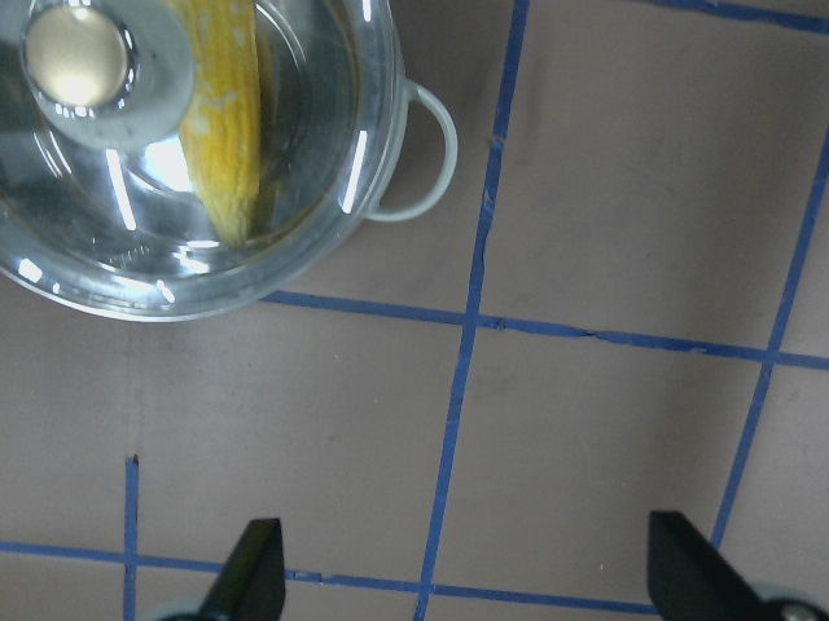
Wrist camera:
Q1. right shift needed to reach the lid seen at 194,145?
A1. Nope

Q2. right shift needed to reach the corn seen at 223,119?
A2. Nope

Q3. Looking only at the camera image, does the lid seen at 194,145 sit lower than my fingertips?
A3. Nope

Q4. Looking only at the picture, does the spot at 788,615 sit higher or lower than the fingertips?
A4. Lower

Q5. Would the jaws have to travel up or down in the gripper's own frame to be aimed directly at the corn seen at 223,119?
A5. up

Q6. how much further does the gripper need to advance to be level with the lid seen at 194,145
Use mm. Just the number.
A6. 182

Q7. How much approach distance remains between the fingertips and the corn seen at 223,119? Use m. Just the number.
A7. 0.178

